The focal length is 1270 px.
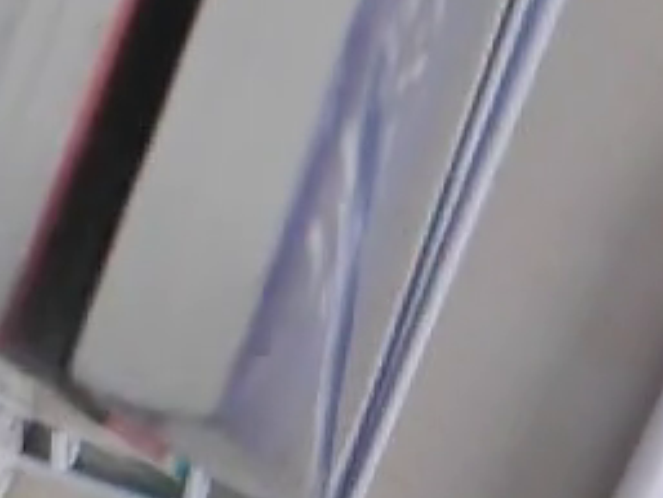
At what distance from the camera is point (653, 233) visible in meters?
0.306

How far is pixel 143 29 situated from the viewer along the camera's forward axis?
3.73 inches

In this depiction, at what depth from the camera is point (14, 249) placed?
0.290 ft

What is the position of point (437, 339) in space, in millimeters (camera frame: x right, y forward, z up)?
(25, 298, -21)

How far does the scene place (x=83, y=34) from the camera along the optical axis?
0.300ft

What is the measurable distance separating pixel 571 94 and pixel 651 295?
0.172 ft

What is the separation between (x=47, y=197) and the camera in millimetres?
89

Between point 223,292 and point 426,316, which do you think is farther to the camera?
point 426,316

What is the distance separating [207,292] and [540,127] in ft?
0.762

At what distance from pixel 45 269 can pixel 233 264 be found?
0.014 m

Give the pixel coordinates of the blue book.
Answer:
(437, 112)

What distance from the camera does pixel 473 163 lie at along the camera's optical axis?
309mm

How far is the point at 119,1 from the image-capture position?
92mm

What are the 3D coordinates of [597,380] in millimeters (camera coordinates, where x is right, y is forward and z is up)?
(61, 296, -30)

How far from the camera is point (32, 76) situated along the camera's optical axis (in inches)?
3.58

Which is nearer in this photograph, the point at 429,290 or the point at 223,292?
the point at 223,292

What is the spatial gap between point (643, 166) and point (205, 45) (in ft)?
0.763
